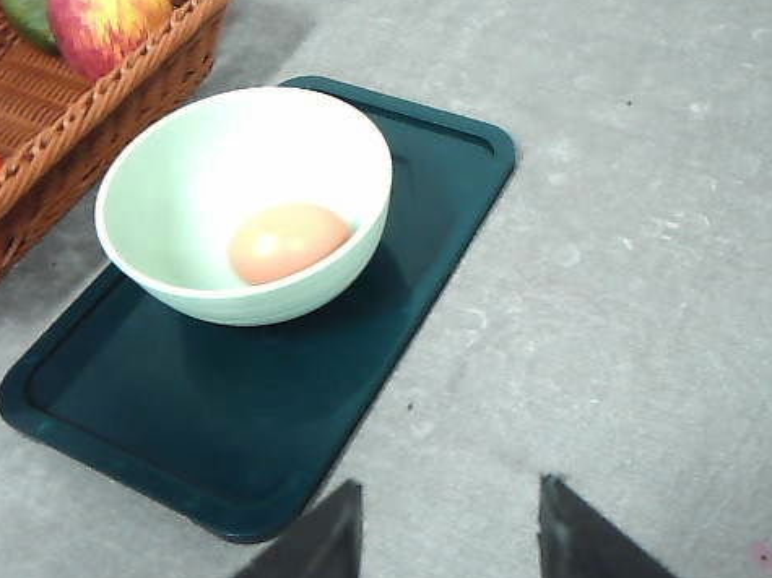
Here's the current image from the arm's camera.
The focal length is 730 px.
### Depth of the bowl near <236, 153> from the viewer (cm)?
About 37.6 centimeters.

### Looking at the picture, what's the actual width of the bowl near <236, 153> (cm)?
About 12.9 centimeters.

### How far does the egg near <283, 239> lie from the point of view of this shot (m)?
About 0.348 meters.

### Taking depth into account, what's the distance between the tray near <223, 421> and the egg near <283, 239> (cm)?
About 8.9 centimeters.

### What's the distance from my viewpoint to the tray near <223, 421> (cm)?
About 33.4 centimeters.

